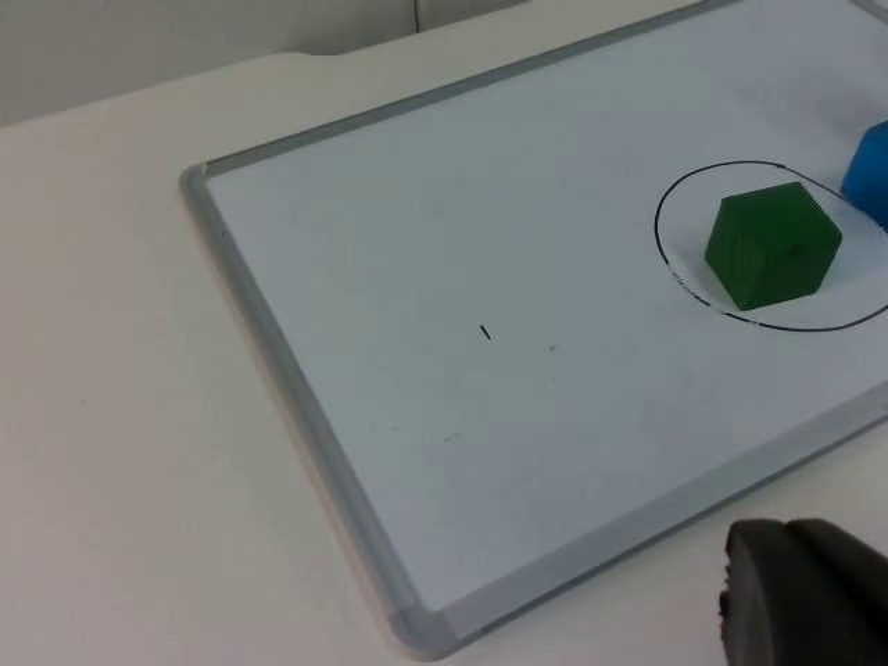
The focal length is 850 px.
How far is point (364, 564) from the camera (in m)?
0.414
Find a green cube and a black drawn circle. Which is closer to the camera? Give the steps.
Green cube: pixel (772, 249), depth ≈ 47.8 cm
Black drawn circle: pixel (656, 229), depth ≈ 56.1 cm
Comparison: 47.8 < 56.1
Answer: green cube
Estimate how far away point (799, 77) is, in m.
0.670
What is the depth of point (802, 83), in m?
0.663
